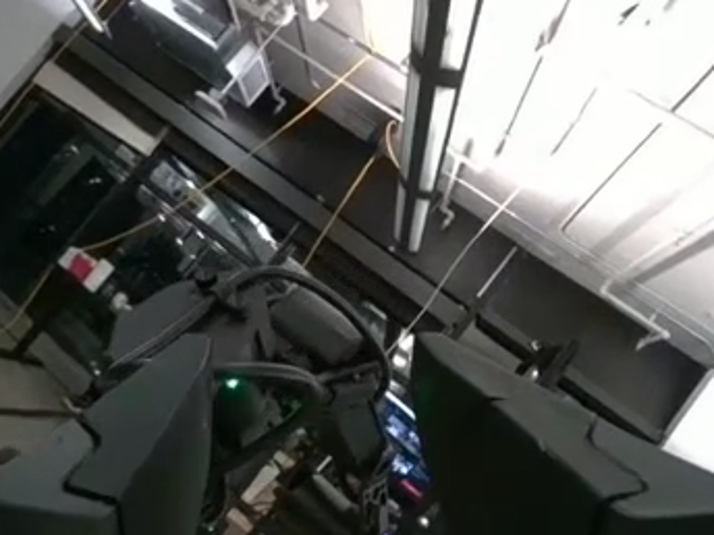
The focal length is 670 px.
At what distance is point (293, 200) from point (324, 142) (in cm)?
47.9

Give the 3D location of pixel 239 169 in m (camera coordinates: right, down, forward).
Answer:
(-0.782, -0.652, 4.375)

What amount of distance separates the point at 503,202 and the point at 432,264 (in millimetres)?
641

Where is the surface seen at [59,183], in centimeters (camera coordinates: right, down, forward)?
(-191.2, -54.1, 408.1)

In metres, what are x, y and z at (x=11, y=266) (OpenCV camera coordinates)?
(-2.134, -0.005, 3.890)

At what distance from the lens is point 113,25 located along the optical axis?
4.439m

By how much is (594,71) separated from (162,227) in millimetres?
2478

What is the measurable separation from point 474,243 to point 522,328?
624mm

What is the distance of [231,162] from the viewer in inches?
172.23

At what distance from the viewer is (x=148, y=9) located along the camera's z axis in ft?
13.788

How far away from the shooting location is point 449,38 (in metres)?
2.064

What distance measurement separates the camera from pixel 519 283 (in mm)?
4519

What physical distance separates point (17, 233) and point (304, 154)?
6.320ft

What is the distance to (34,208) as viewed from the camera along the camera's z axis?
4.010m

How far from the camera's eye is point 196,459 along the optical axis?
0.282ft

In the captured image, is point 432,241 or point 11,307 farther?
point 432,241

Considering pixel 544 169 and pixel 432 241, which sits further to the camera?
pixel 432 241

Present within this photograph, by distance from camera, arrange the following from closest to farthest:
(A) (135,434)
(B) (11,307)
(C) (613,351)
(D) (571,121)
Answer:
(A) (135,434) → (D) (571,121) → (B) (11,307) → (C) (613,351)

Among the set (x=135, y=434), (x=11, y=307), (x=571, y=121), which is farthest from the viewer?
(x=11, y=307)

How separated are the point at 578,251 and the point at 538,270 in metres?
0.319

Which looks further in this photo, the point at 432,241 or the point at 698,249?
the point at 432,241

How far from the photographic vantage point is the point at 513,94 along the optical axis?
3201 mm

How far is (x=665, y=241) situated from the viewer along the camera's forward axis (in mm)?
3721
